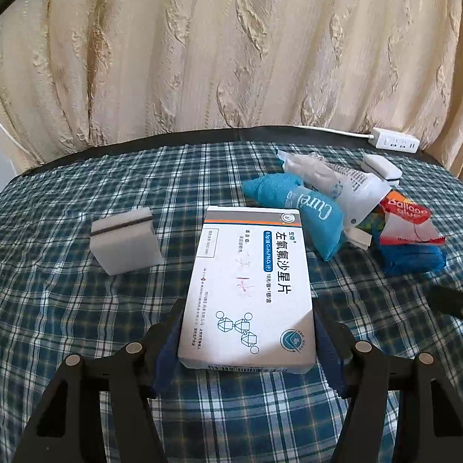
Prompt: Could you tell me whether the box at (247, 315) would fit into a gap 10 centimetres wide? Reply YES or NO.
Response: YES

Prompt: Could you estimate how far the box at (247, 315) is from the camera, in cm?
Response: 10.4

